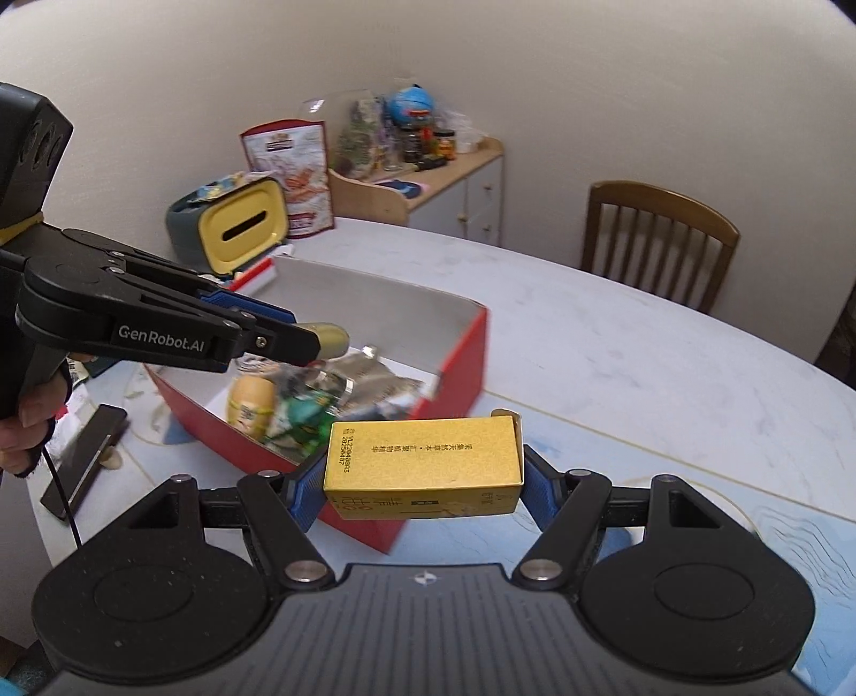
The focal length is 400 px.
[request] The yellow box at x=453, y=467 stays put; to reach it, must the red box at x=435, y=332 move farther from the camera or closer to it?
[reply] closer
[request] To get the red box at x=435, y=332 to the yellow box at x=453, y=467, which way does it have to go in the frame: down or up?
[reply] down
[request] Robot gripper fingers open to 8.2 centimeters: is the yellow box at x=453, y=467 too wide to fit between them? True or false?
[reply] false
